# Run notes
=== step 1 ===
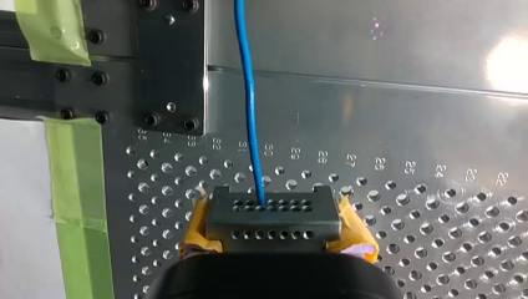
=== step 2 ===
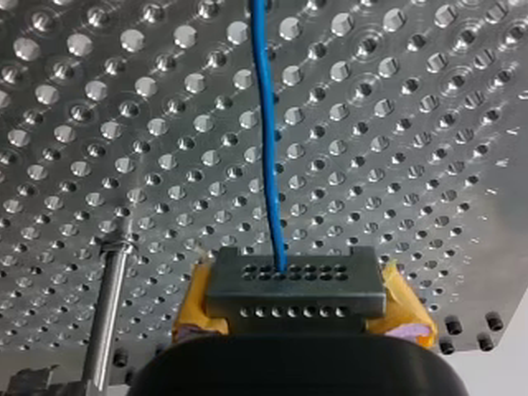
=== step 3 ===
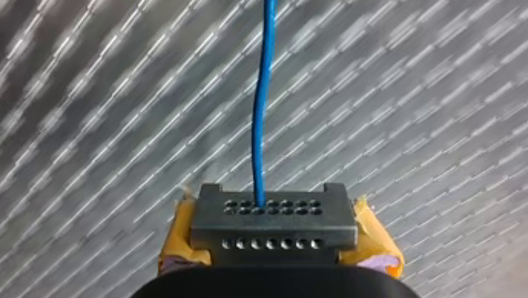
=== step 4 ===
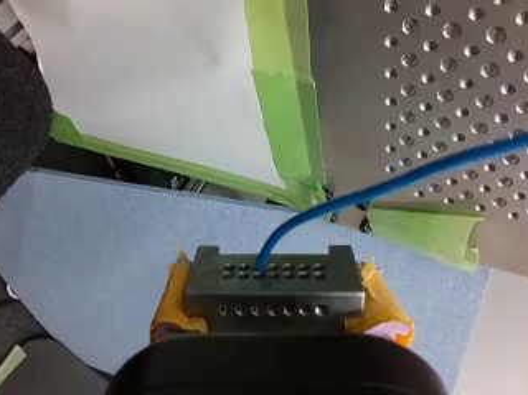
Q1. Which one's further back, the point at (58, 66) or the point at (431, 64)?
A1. The point at (58, 66)

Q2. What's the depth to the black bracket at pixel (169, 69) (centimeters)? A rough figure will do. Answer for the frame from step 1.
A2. Around 27 centimetres

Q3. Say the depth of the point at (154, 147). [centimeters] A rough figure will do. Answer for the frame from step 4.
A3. Around 48 centimetres

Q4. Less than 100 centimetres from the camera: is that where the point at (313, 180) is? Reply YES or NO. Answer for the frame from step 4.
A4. YES

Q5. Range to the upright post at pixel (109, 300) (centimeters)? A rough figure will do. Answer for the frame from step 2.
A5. Around 25 centimetres

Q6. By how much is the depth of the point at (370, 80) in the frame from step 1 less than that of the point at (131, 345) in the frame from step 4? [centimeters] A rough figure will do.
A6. 51 centimetres

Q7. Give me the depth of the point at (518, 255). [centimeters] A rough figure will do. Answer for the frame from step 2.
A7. Around 30 centimetres

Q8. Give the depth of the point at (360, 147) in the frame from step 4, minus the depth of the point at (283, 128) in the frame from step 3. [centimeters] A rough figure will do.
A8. 12 centimetres

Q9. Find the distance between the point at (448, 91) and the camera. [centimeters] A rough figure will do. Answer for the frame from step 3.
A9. Around 21 centimetres

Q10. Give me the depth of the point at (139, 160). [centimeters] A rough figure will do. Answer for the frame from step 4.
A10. Around 52 centimetres

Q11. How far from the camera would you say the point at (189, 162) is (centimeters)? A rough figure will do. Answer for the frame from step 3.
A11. Around 25 centimetres

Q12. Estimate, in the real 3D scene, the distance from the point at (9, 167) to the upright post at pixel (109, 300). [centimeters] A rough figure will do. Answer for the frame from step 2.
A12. Around 8 centimetres

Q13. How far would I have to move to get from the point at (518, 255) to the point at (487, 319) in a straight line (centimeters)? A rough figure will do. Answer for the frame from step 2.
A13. Around 8 centimetres

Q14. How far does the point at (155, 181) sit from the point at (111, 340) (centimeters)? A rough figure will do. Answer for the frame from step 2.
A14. Around 8 centimetres

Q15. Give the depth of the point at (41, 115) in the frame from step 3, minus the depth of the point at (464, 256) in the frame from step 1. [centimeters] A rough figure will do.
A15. -5 centimetres

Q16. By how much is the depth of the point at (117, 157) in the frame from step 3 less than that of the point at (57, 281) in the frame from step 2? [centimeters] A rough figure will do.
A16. 6 centimetres

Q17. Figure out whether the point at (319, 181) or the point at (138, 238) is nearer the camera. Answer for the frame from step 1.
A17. The point at (319, 181)

